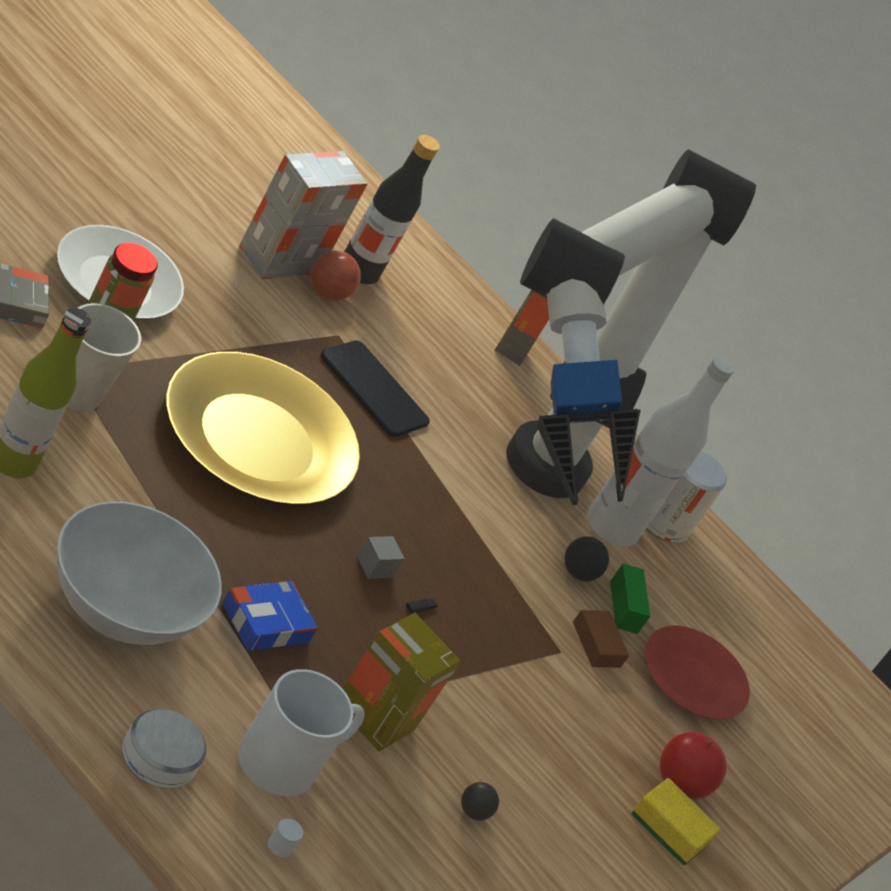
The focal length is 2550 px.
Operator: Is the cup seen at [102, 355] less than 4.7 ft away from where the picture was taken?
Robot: no
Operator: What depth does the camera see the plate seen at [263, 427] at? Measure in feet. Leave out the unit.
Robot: 10.3
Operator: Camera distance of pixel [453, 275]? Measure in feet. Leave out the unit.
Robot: 11.7
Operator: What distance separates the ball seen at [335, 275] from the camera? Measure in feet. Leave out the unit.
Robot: 11.0
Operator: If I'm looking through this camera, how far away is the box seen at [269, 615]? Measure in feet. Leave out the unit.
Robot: 9.5
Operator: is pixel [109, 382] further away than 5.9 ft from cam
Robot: yes
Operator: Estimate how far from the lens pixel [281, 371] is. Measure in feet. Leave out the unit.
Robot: 10.5
